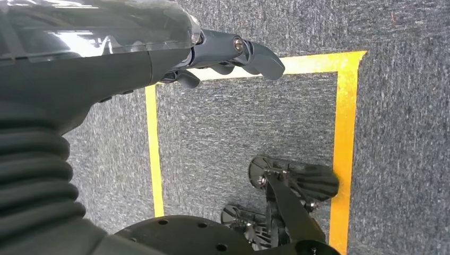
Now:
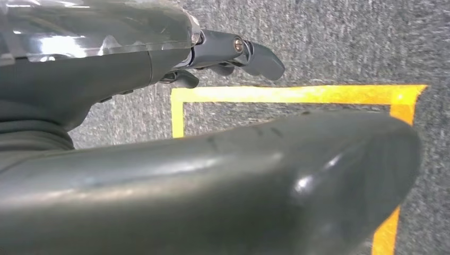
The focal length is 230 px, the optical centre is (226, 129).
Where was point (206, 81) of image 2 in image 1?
hidden
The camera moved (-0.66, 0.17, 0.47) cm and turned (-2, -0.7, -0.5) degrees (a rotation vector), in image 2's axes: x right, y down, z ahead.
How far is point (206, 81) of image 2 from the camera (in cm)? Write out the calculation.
Match in image 1: hidden, so can't triangulate
Estimated depth ≈ 41.4 cm
